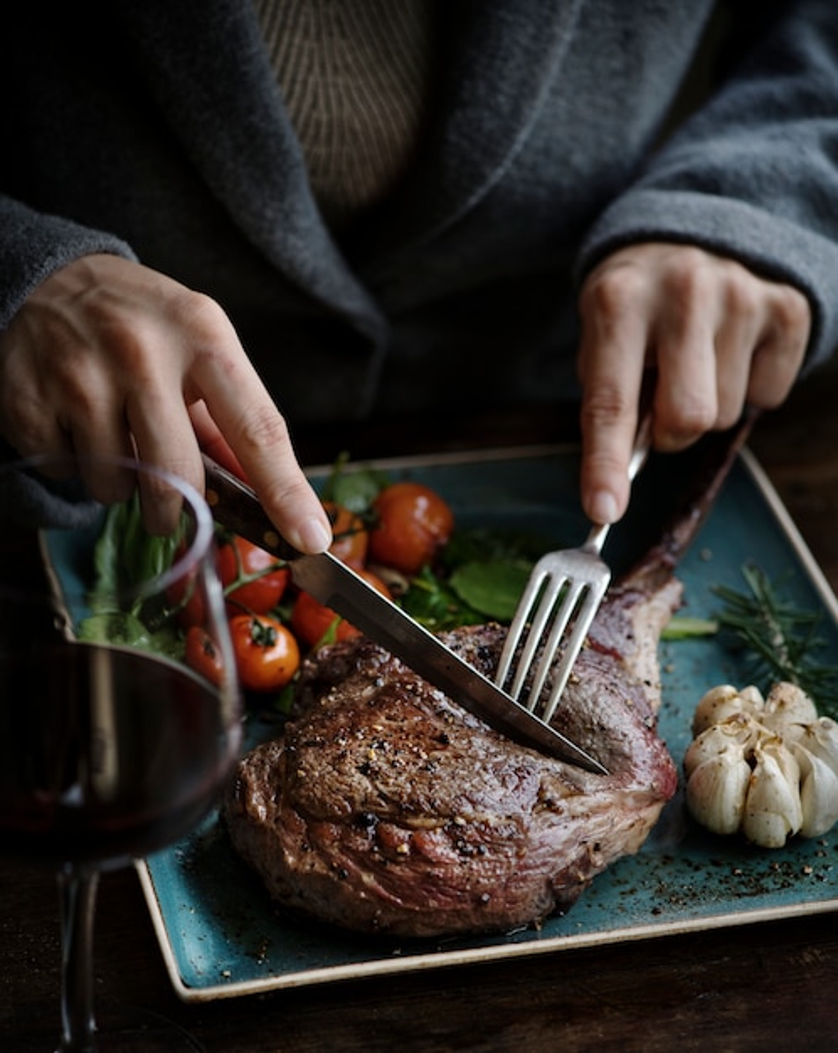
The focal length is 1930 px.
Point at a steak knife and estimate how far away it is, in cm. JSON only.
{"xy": [386, 623], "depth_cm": 65.6}
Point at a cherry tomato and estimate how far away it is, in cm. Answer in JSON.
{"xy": [325, 618], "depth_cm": 75.1}
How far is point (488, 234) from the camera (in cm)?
85.7
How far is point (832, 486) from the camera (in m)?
0.850
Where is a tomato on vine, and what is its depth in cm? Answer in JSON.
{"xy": [409, 527], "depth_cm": 79.0}
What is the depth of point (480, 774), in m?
0.637
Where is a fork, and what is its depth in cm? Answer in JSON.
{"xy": [559, 606], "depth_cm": 71.3}
